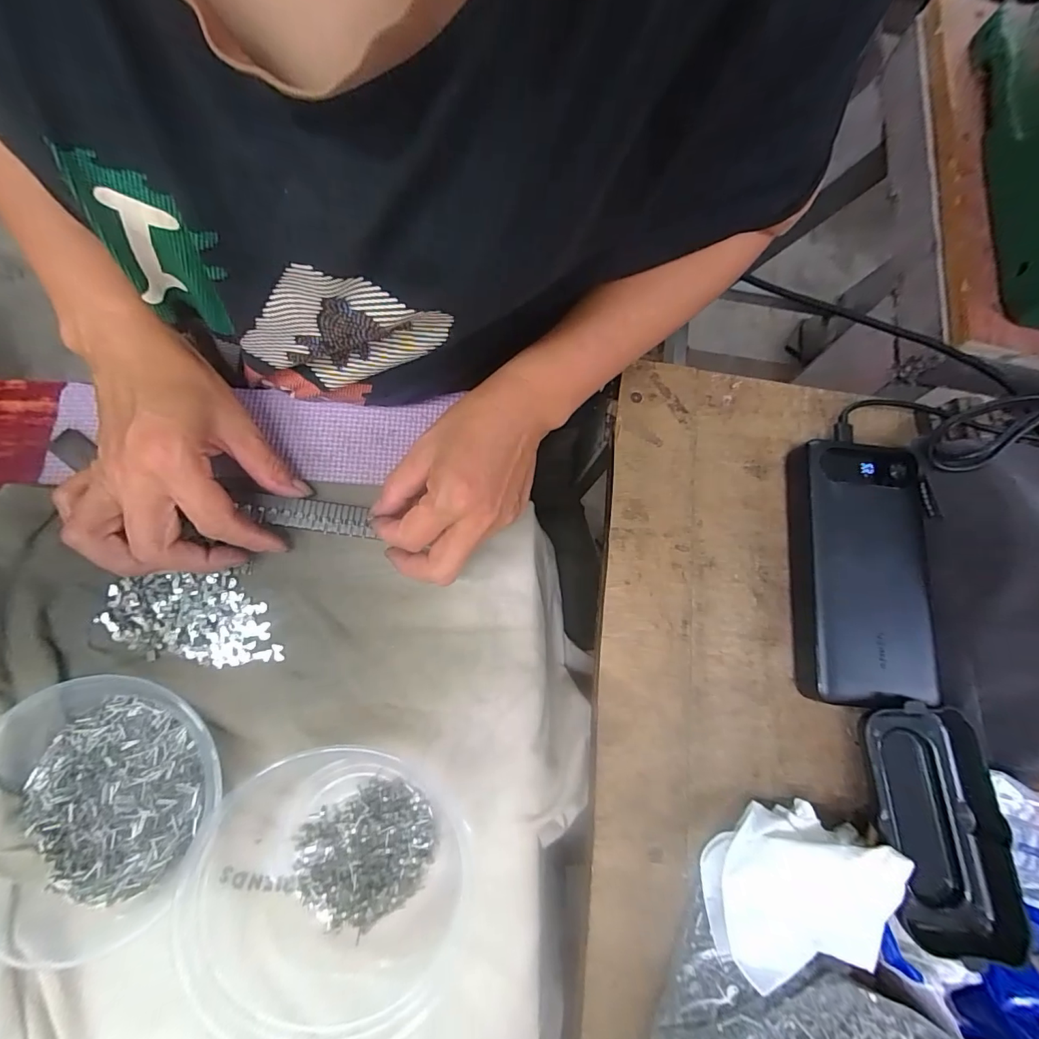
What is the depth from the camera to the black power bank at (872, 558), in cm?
28.2
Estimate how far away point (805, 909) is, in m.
0.209
